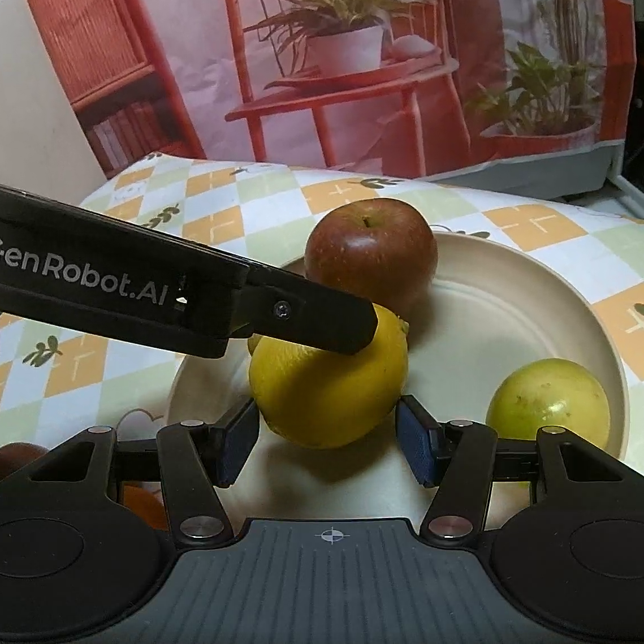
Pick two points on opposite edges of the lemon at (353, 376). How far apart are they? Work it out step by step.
Real size ~ 5.1 cm
Endpoints: (257, 404), (408, 361)
Apparent size = sqrt((408 - 257)**2 + (404 - 361)**2) = 157 px
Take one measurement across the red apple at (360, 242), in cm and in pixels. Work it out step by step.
Real size ~ 5.9 cm
Endpoints: (316, 224), (434, 272)
Apparent size = sqrt((434 - 316)**2 + (272 - 224)**2) = 127 px
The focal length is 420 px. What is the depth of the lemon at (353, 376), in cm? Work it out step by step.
Depth = focal length * real size / apparent size = 420 * 5.1 / 157 = 13.6 cm
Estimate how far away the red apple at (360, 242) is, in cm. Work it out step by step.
Depth = focal length * real size / apparent size = 420 * 5.9 / 127 = 19.5 cm
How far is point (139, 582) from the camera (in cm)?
4.2
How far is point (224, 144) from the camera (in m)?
0.756
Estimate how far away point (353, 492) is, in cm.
15.7
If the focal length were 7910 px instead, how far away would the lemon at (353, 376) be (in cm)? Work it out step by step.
Depth = focal length * real size / apparent size = 7910 * 5.1 / 157 = 256.9 cm
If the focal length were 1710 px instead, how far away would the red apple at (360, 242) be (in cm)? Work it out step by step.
Depth = focal length * real size / apparent size = 1710 * 5.9 / 127 = 79.4 cm
